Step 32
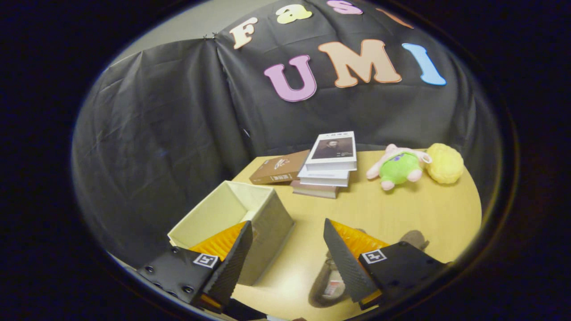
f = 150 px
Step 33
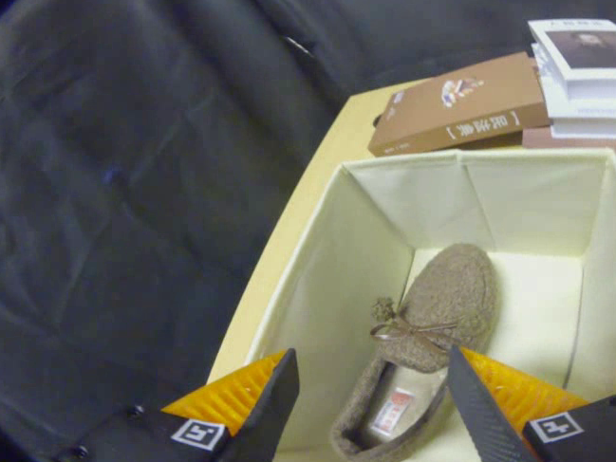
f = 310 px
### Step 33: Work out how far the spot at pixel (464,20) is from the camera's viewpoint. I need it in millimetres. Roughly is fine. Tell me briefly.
514 mm or so.

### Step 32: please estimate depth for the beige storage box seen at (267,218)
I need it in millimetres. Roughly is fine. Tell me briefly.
297 mm or so.

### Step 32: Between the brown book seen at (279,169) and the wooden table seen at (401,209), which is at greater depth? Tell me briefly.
The brown book, by depth.

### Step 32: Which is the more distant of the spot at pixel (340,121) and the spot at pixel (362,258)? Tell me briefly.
I think the spot at pixel (340,121).

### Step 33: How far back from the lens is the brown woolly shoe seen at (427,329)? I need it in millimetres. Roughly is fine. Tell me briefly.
Close to 223 mm.

